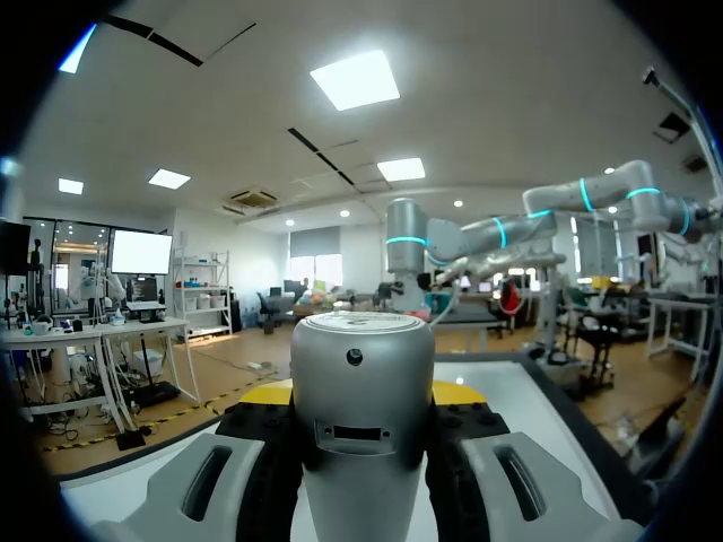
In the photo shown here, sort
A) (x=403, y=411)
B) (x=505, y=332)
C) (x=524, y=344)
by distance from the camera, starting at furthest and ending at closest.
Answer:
(x=505, y=332) > (x=524, y=344) > (x=403, y=411)

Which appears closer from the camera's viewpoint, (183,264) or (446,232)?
(446,232)

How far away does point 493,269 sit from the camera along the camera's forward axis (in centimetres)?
149.0

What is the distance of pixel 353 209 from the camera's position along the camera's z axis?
462.3 cm

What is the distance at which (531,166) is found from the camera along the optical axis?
2.598m

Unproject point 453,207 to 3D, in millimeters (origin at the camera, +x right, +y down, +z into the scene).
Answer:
(1746, -1449, 4455)

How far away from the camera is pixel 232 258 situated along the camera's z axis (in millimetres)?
4824

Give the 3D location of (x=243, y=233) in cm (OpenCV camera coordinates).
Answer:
(-294.9, -109.7, 511.7)

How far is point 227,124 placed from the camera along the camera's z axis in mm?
1757

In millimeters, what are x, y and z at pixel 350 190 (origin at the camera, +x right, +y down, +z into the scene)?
(-280, -1546, 3966)

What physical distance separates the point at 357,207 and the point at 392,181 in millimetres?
1122

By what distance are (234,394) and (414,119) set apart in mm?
3215

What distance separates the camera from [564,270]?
3.944 metres

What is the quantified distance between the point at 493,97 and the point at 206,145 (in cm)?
305.4

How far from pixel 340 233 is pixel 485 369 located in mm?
5164

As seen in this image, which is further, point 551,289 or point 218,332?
point 218,332

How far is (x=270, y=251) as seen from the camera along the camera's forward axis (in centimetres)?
587.6

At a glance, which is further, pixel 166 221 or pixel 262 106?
pixel 166 221

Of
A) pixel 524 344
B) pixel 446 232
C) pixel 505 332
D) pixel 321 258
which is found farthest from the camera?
pixel 321 258

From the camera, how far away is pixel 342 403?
6.7 centimetres

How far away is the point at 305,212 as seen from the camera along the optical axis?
4629mm

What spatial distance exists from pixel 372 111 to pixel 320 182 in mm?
1818

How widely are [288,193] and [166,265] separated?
2.706 meters
